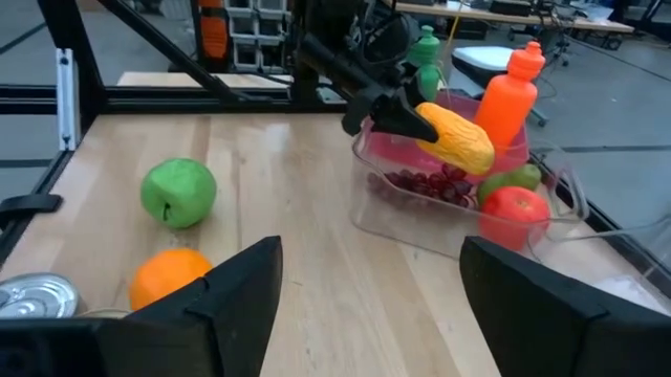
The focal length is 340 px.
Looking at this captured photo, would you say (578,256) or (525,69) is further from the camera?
(525,69)

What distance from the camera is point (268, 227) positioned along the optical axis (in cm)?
41.5

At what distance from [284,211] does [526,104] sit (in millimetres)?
404

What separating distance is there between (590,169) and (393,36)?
2.951m

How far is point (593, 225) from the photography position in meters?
0.482

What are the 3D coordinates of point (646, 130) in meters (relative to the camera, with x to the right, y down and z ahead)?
(2.974, -0.566, 3.199)

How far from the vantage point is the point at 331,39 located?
38.2 centimetres

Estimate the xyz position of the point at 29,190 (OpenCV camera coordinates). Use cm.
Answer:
(-40.4, 0.1, 43.4)

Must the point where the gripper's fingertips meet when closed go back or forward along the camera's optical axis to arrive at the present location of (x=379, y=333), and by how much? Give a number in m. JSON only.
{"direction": "forward", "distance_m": 0.215}

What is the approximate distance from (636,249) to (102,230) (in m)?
0.663

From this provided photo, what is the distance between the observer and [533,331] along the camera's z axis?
0.070 m

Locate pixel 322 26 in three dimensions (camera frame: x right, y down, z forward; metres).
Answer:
(-0.018, -0.181, 0.372)

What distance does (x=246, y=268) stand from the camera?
7.7 cm

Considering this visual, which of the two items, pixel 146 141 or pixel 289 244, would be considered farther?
pixel 146 141

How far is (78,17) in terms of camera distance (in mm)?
480

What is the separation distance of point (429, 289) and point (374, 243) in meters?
0.084

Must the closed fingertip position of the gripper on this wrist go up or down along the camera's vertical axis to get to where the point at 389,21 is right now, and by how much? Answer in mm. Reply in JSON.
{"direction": "up", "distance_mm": 204}

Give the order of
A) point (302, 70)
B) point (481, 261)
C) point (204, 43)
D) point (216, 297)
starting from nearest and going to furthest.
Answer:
point (216, 297) < point (481, 261) < point (302, 70) < point (204, 43)

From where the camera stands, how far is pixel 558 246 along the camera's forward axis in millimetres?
448

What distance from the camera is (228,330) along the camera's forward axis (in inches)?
2.54

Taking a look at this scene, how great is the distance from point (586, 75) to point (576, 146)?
7.027 ft

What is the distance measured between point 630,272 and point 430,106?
0.333 m

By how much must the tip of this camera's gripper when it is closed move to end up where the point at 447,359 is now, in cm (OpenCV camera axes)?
(9.1, 14.1, 20.2)

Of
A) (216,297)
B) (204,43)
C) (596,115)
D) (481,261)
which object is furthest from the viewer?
(596,115)

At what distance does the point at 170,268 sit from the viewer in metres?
0.279

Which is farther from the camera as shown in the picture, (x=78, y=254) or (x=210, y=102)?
(x=210, y=102)

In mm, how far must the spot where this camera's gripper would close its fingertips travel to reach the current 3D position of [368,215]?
317
